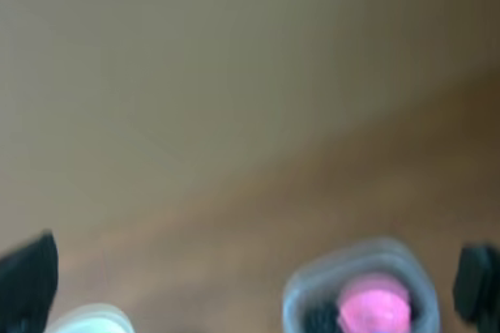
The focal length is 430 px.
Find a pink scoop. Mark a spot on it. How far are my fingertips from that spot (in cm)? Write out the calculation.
Where the fingertips would meet: pixel (262, 261), depth ≈ 9.5 cm
Pink scoop: pixel (374, 302), depth ≈ 47.7 cm
Ahead = object depth − fingertip depth = 47.7 − 9.5 = 38.2 cm
Right of the fingertips ≈ 12.5 cm
Down from the fingertips ≈ 18.7 cm
Total distance = √(ahead² + right² + down²) = √(38.2² + 12.5² + 18.7²) = 44.3 cm
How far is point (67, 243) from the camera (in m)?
0.783
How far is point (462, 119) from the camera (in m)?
0.709
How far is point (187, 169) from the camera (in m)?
0.752
